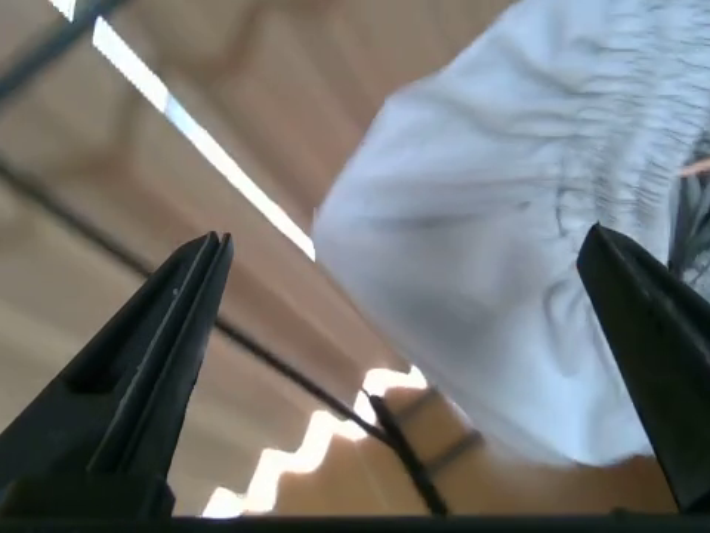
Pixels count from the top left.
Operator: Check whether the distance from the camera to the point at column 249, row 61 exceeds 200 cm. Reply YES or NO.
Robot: NO
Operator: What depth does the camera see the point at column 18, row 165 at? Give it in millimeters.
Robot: 663 mm
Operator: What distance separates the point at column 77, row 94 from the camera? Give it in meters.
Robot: 0.669 m
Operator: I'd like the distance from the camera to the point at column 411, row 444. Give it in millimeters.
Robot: 1267 mm
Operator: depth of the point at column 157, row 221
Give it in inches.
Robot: 32.7 in
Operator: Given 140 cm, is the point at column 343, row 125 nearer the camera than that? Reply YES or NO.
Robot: YES
